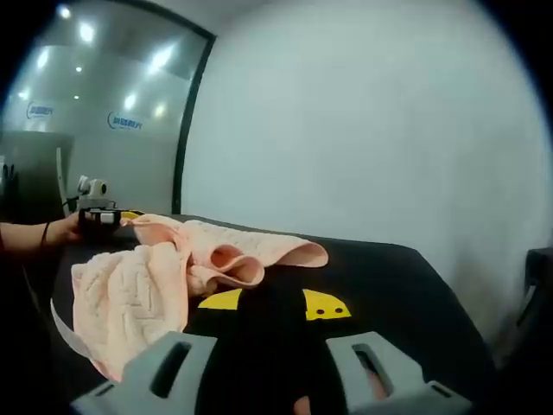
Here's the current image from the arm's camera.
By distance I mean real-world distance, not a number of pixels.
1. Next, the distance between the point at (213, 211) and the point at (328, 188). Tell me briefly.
Straight-line distance, the point at (213, 211) to the point at (328, 188): 600mm.
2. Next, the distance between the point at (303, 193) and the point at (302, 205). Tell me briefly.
Straight-line distance, the point at (303, 193) to the point at (302, 205): 45mm.
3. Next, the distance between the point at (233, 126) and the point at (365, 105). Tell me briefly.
Straight-line distance, the point at (233, 126) to the point at (365, 105): 630mm.
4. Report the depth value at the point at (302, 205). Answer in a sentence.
Seen from the camera, the point at (302, 205) lies at a depth of 667mm.
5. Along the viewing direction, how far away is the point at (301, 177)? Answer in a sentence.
Relative to the camera, the point at (301, 177) sits at a depth of 669mm.
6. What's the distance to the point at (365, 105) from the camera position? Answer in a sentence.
As far as I can tell, the point at (365, 105) is 527mm from the camera.
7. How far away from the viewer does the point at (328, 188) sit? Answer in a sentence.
Measured from the camera, the point at (328, 188) is 616mm away.
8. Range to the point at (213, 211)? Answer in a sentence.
The distance from the camera to the point at (213, 211) is 921mm.
